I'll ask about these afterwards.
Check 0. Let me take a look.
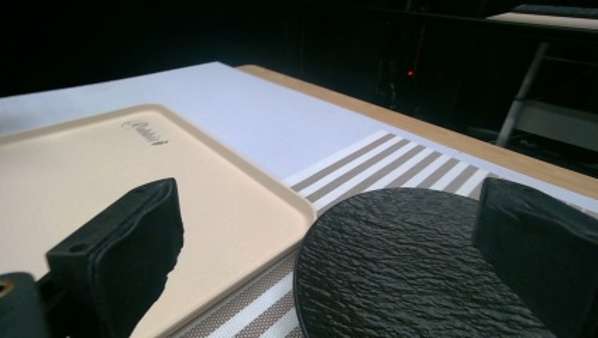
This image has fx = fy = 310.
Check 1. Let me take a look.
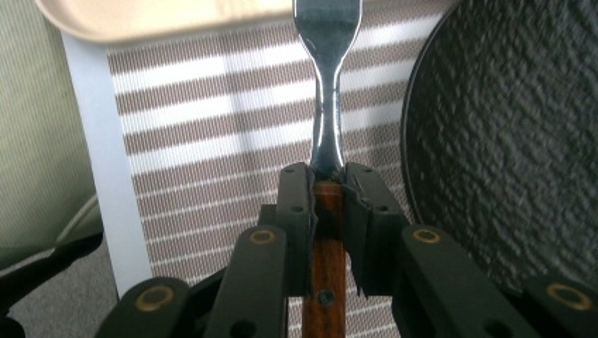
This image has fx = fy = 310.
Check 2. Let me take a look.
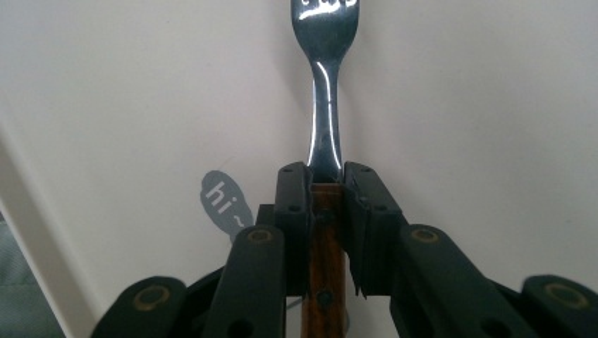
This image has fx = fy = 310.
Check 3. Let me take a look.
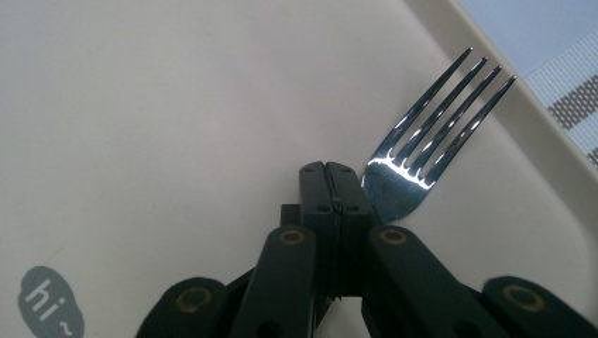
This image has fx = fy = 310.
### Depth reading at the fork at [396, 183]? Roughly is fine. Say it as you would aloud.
Eleven centimetres

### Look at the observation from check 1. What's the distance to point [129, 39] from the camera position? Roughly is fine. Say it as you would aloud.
Sixteen centimetres

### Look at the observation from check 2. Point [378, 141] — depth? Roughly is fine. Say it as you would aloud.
Thirteen centimetres

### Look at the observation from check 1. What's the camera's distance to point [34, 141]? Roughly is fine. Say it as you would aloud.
Twenty centimetres

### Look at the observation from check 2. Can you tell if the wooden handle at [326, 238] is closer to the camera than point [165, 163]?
Yes

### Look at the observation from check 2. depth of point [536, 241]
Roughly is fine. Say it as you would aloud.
Twelve centimetres

